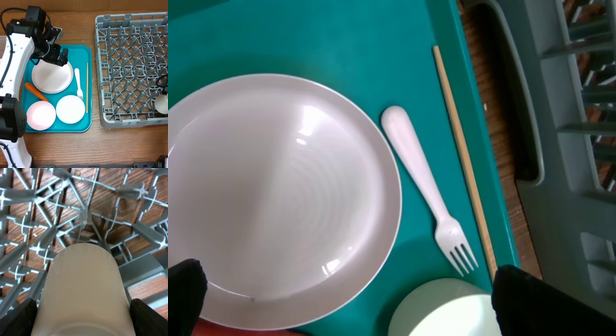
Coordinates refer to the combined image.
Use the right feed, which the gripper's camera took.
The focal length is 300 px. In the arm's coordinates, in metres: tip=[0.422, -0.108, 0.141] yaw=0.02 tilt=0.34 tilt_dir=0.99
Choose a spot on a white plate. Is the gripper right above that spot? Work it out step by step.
White plate: at (264, 202)
Going straight down, the gripper lands at: (312, 181)
Offset right in the picture ≈ -0.035 m
Offset up in the picture ≈ -0.014 m
Picture right, in the arm's axes = (cos(yaw), sin(yaw)) = (cos(0.02), sin(0.02)) = (1.000, 0.020)
Picture up, in the arm's axes = (-sin(yaw), cos(yaw)) = (-0.020, 1.000)
Move = offset right * picture right + offset up * picture up = -0.035 * (1.000, 0.020) + (-0.014) * (-0.020, 1.000) = (-0.035, -0.015) m
Target = tip + move = (0.422, -0.108) + (-0.035, -0.015) = (0.387, -0.123) m
Length of the move = sqrt((-0.035)^2 + (-0.015)^2) = 0.038 m
Lined up (within 0.02 m)? 0.038 >= 0.02, so no
